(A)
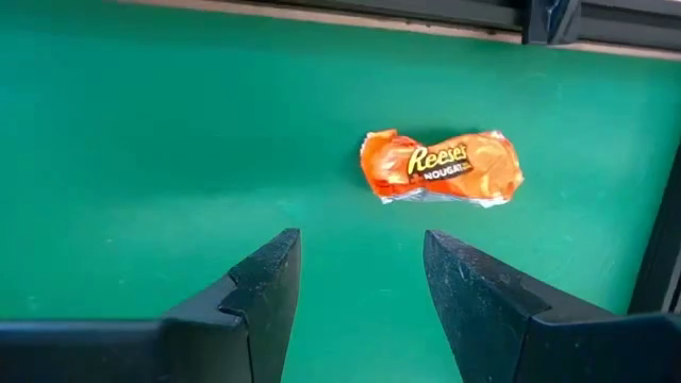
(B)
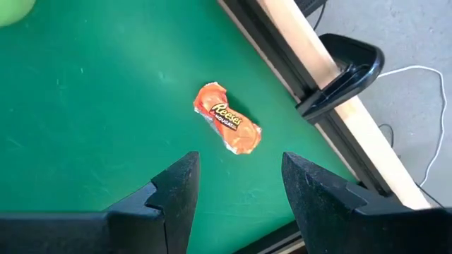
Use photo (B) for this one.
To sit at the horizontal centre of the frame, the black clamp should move left.
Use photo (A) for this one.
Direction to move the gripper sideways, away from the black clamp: left.
